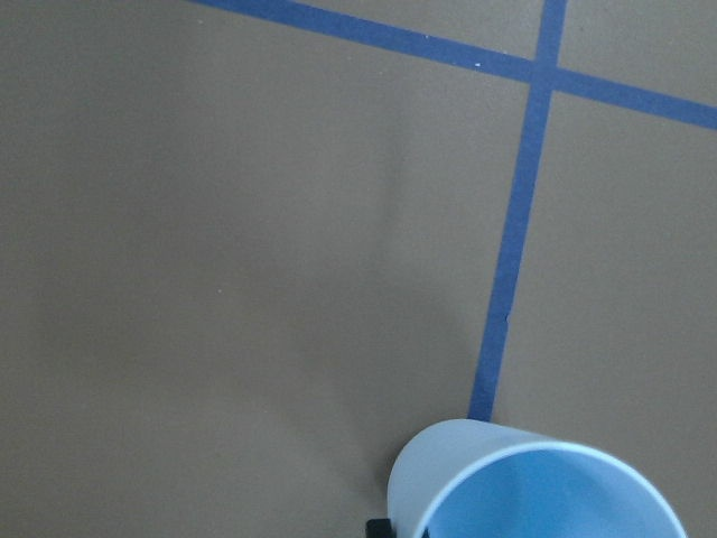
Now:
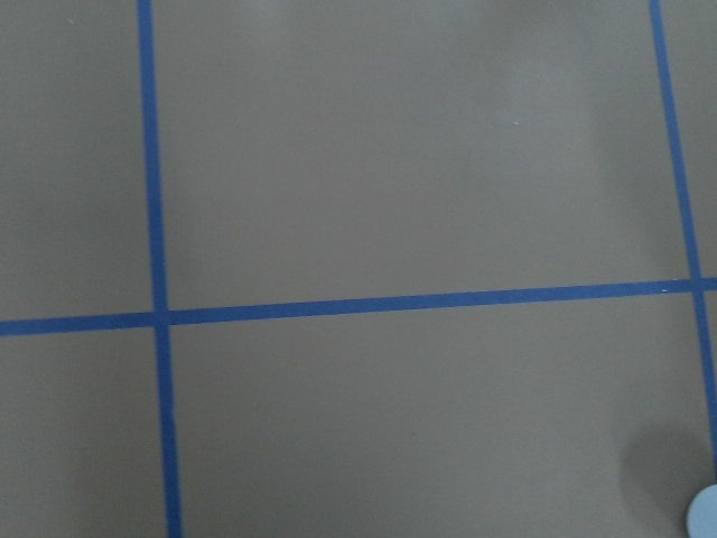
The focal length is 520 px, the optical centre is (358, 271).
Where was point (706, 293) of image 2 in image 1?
[555, 93]
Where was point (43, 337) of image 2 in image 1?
out of view
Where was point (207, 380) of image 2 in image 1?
out of view
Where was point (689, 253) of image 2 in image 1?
[543, 16]
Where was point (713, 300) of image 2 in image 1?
[562, 110]
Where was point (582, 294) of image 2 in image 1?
[319, 23]
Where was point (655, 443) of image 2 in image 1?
[380, 321]
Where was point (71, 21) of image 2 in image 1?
out of view
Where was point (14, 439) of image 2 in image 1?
out of view
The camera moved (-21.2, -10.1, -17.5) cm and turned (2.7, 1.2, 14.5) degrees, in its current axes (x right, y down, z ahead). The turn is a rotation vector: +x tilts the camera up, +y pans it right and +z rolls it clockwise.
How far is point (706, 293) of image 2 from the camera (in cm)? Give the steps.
Same point in image 1: (555, 93)
Lens distortion: small
With the camera's turn undone = (555, 93) rotated by (-2.7, -1.2, -14.5) degrees = (493, 80)
Shift in x = 493 − 706 = -213 px
Pixels from centre = 493 − 358 = 135 px
Depth = (focal length × move right − pixels from centre × move ahead) ÷ shift = (520 × (-21.2) − 135 × (-17.5)) ÷ (-213) = (-11024 − (-2362.5)) ÷ (-213) = -8661.5 ÷ (-213) = 40.7 cm
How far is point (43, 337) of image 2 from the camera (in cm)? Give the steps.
Same point in image 1: out of view, so can't triangulate
Depth by eye ≈ 34.5 cm
